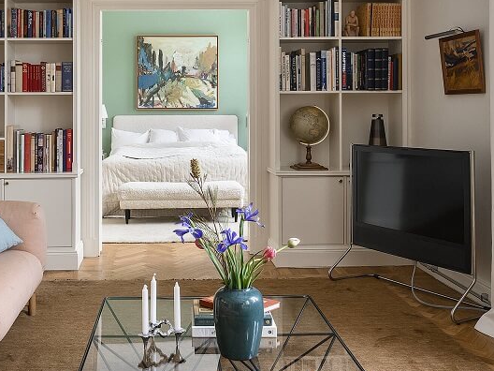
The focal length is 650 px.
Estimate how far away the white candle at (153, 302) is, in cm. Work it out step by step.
Edges: (153, 273), (153, 325)
True size: about 19.4 cm
Size in pixels = 325 - 273 = 52 px
Distance from the camera = focal length * true size / size in pixels = 650 * 19.4 / 52 = 242.5 cm
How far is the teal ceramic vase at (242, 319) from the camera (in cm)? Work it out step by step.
Edges: (238, 289), (238, 361)
True size: about 23.6 cm
Size in pixels = 361 - 289 = 72 px
Distance from the camera = focal length * true size / size in pixels = 650 * 23.6 / 72 = 213.1 cm
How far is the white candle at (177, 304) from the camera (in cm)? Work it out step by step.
Edges: (175, 281), (178, 332)
True size: about 18.5 cm
Size in pixels = sqrt((178 - 175)^2 + (332 - 281)^2) = 51 px
Distance from the camera = focal length * true size / size in pixels = 650 * 18.5 / 51 = 235.8 cm
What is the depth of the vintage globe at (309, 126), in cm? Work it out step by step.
Edges: (309, 105), (309, 146)
True size: about 30.7 cm
Size in pixels = 146 - 105 = 41 px
Distance from the camera = focal length * true size / size in pixels = 650 * 30.7 / 41 = 486.7 cm
